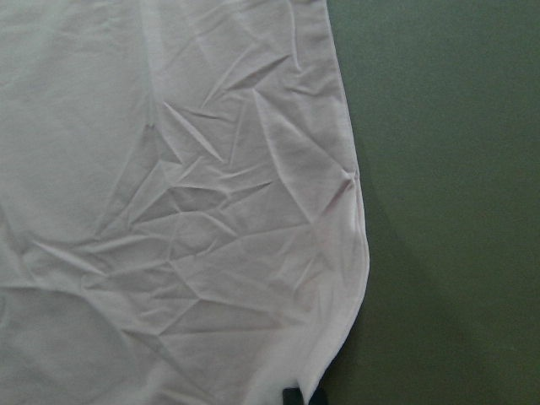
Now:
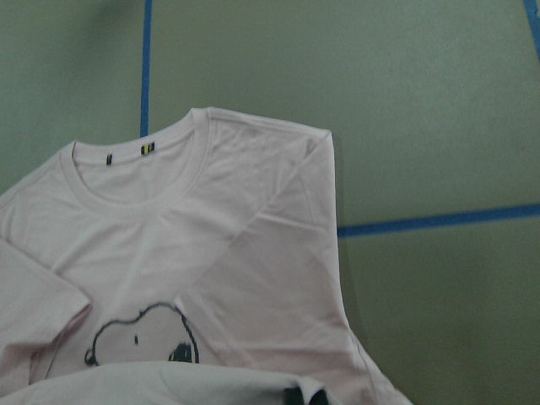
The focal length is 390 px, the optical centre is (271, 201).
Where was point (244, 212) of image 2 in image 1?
out of view
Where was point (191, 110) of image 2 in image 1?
out of view
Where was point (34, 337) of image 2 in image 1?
out of view
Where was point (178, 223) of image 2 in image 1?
out of view
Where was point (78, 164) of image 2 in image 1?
out of view
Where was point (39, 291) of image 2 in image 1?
out of view
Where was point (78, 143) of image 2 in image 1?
out of view
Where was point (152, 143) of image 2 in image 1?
out of view
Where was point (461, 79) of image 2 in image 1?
out of view
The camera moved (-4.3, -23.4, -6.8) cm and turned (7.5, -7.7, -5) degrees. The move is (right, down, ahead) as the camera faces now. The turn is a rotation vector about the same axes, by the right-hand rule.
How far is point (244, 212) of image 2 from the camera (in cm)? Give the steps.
Match in image 1: out of view, so can't triangulate
Estimated depth: about 37.8 cm
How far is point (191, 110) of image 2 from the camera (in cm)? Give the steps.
Match in image 1: out of view, so can't triangulate
Estimated depth: about 42.3 cm
